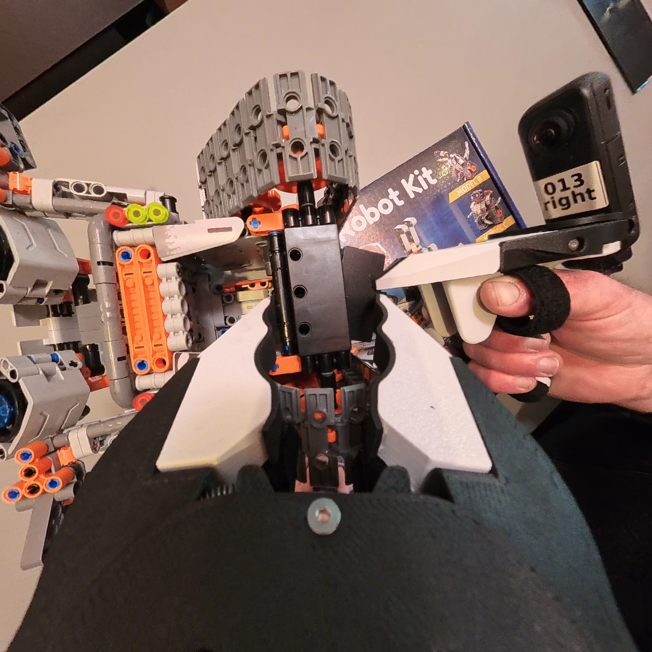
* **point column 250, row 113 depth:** 0.111 meters
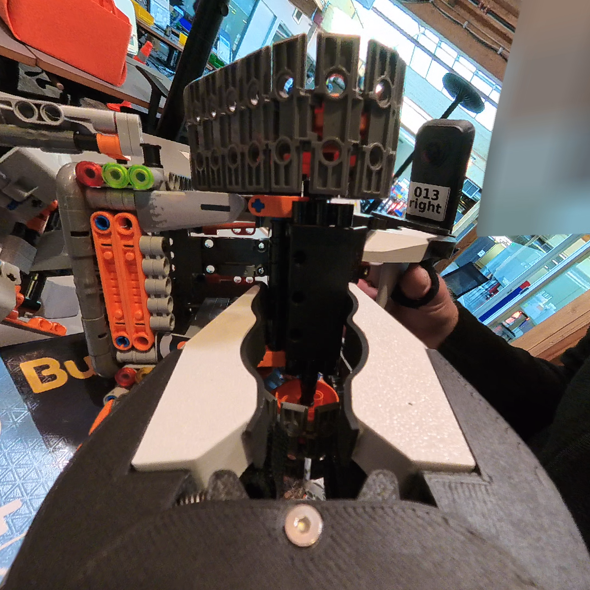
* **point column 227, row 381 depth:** 0.080 meters
